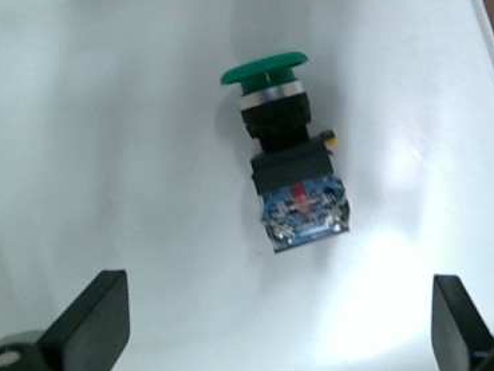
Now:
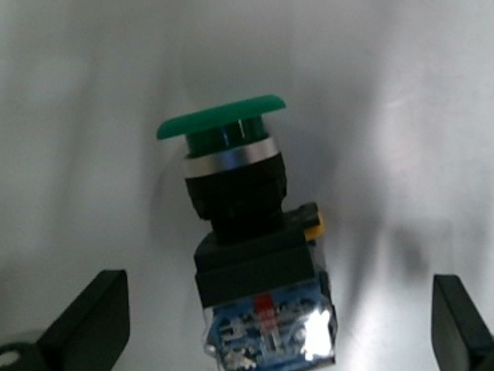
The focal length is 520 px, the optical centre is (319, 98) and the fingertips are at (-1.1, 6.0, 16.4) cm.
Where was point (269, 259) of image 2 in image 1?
[301, 160]
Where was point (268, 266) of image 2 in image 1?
[301, 166]
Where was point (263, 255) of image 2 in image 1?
[297, 158]
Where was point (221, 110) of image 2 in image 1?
[262, 62]
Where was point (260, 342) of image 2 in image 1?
[297, 217]
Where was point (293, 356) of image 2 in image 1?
[321, 227]
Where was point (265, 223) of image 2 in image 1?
[297, 136]
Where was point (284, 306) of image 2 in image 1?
[313, 192]
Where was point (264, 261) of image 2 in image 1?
[298, 162]
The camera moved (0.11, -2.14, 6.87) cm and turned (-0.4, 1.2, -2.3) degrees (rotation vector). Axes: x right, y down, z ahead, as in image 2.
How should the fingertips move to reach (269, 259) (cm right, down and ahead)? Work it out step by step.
Same point in image 1: (301, 160)
Lens distortion: small
Corrected for the turn = (301, 160) rotated by (0.4, -1.2, 2.3) degrees = (288, 155)
Disparity in y = 155 − 259 = -104 px
Pixels from centre = 155 − 98 = 57 px
Depth = (focal length × move down − pixels from centre × move ahead) / disparity = (520 × (-2.14) − 57 × 6.87) / (-104) = (-1112.8 − 391.59) / (-104) = -1504.39 / (-104) = 14.5 cm
Right of the camera = (x − centre x) × depth / focal length = (269 − 319) × 14.5 / 520 = -1.4 cm
Down from the camera = (y − centre y) × depth / focal length = (259 − 98) × 14.5 / 520 = 4.5 cm
Offset = (right, down, depth) − fingertips = (-1.4, 4.5, 14.5) − (-1.1, 6.0, 16.4) = (-0.3, -1.5, -1.9) cm
If I closed now, would that point be between the fingertips? maybe
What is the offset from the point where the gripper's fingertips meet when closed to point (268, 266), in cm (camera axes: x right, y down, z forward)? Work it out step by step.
Same point in image 1: (301, 166)
Lens distortion: small
Corrected for the turn = (301, 166) rotated by (0.4, -1.2, 2.3) degrees = (287, 161)
Disparity in y = 161 − 266 = -105 px
Pixels from centre = 161 − 98 = 63 px
Depth = (focal length × move down − pixels from centre × move ahead) / disparity = (520 × (-2.14) − 63 × 6.87) / (-105) = (-1112.8 − 432.81) / (-105) = -1545.61 / (-105) = 14.7 cm
Right of the camera = (x − centre x) × depth / focal length = (268 − 319) × 14.7 / 520 = -1.4 cm
Down from the camera = (y − centre y) × depth / focal length = (266 − 98) × 14.7 / 520 = 4.7 cm
Offset = (right, down, depth) − fingertips = (-1.4, 4.7, 14.7) − (-1.1, 6.0, 16.4) = (-0.3, -1.3, -1.7) cm
If I closed now, would that point be between the fingertips? maybe
